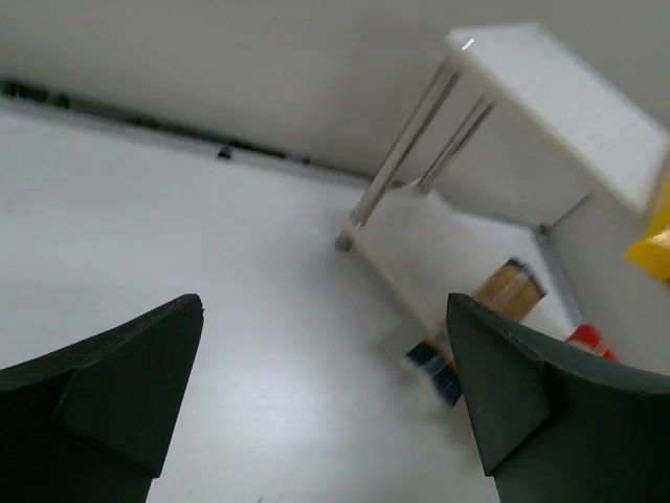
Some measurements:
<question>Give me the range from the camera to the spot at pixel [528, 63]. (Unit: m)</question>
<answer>Approximately 0.411 m.</answer>
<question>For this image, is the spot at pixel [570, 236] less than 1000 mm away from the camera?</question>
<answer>Yes.</answer>
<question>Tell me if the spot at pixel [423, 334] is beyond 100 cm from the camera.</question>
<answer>No.</answer>
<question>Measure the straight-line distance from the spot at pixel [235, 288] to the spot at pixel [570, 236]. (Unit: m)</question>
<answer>I'd say 0.714 m.</answer>
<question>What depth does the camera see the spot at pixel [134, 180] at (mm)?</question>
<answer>586 mm or so.</answer>
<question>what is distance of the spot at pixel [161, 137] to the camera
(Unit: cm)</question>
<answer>Approximately 65.2 cm.</answer>
